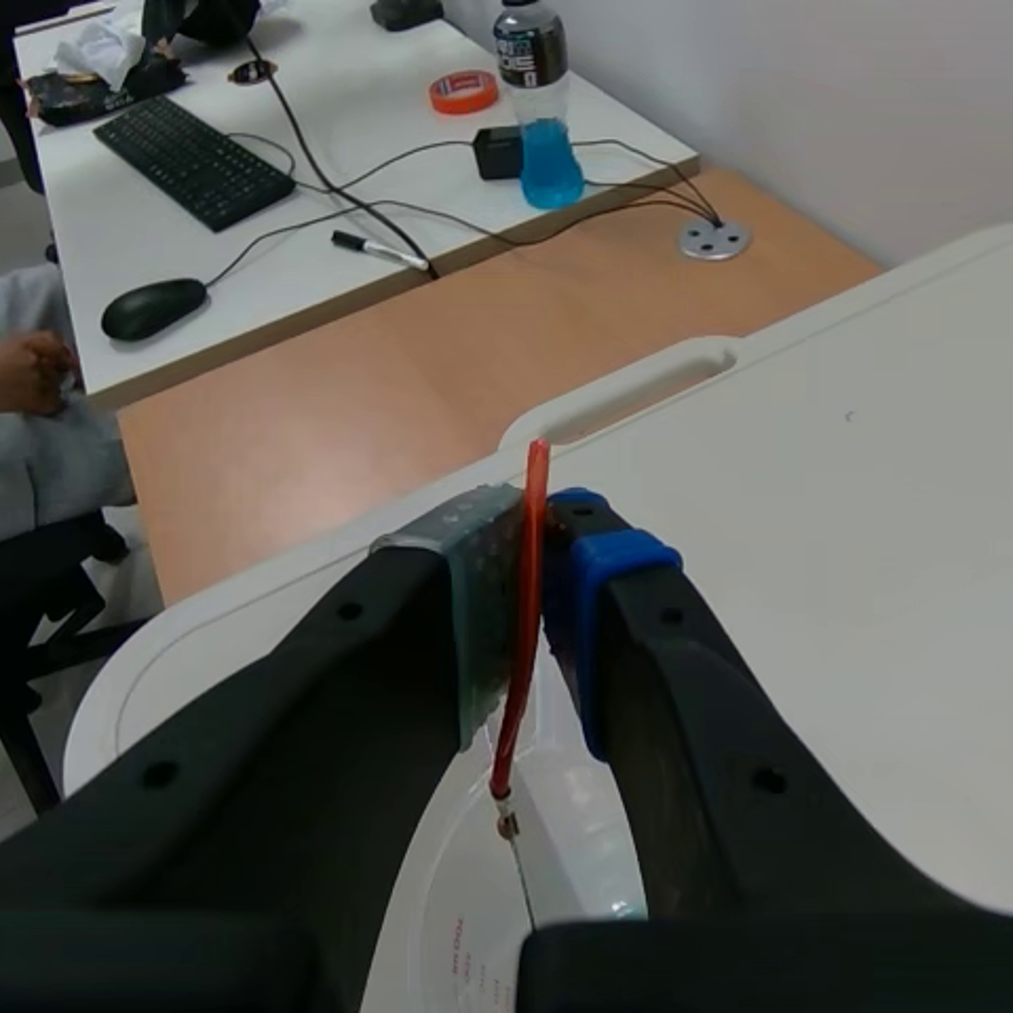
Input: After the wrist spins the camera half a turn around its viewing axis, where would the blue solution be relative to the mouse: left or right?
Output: left
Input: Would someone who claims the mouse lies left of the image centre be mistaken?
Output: no
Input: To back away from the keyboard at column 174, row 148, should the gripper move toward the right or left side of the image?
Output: right
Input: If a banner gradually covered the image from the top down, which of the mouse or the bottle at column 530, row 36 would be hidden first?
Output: the bottle
